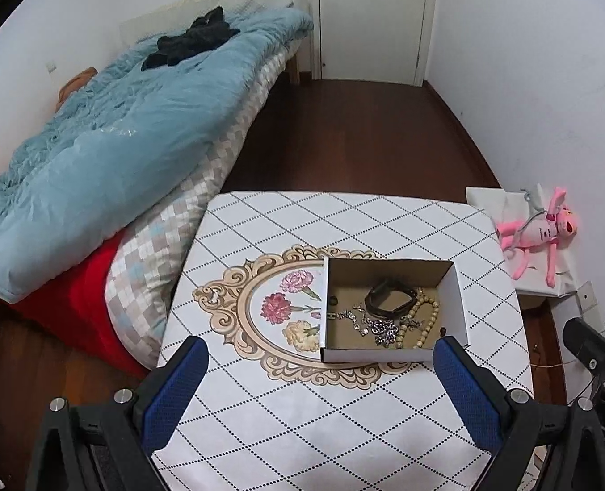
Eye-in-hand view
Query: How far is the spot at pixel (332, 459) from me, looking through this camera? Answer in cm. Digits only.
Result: 25
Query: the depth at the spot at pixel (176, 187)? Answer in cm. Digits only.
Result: 52
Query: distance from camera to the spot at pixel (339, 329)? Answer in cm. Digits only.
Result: 35
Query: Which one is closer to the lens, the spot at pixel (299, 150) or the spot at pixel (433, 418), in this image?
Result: spot at pixel (433, 418)
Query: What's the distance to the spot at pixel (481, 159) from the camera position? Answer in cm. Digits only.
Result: 117
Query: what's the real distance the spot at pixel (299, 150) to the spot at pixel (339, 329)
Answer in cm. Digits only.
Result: 116
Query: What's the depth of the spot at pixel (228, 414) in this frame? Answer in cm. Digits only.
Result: 29
